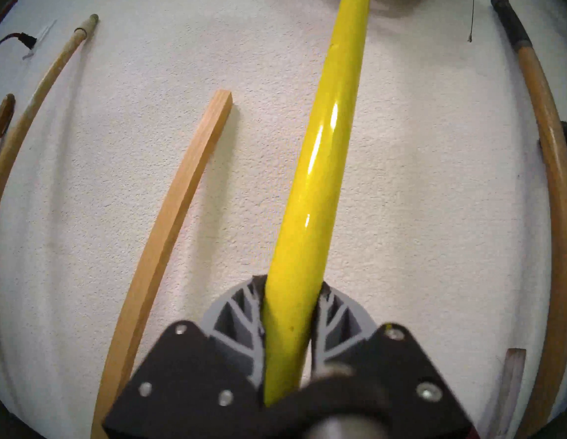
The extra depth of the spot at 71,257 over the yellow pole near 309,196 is 169 mm.
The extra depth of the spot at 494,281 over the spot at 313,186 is 125 mm.
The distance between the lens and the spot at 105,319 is 263 mm.
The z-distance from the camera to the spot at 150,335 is 255 mm.
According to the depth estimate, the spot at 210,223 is 274 mm from the camera.
